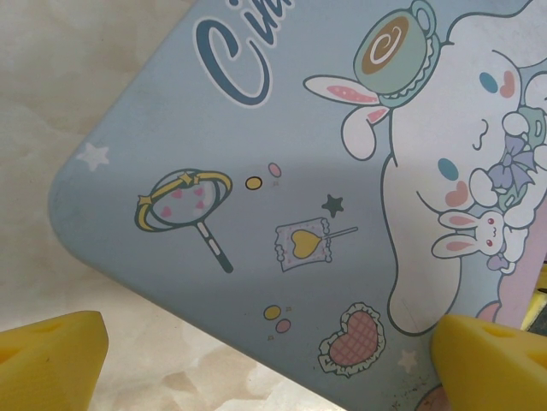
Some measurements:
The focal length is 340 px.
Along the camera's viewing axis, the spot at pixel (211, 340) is 5.7 inches out.
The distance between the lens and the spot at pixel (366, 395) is 3.4 inches.
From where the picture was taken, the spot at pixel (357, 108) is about 3.6 inches away.
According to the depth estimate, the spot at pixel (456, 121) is 3.9 inches from the camera.
